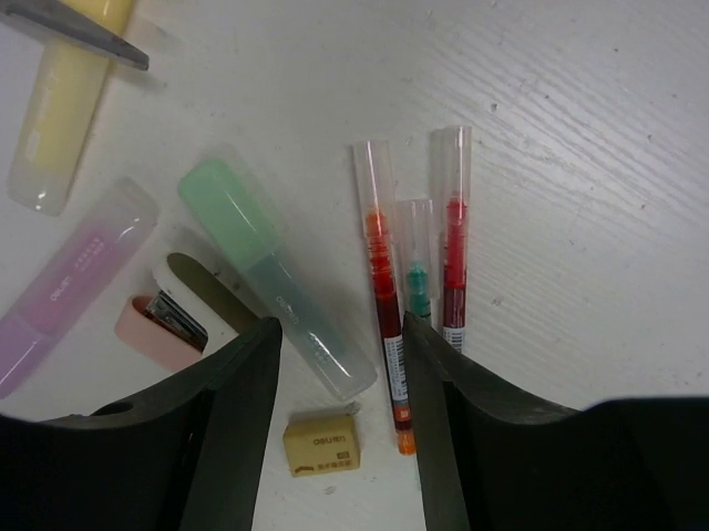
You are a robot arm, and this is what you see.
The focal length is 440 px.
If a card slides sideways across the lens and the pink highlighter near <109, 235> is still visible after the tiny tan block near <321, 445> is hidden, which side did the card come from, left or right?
right

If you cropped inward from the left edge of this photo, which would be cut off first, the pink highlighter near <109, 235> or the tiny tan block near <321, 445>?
the pink highlighter

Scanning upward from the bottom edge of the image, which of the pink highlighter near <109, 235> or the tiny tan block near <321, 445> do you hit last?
the pink highlighter

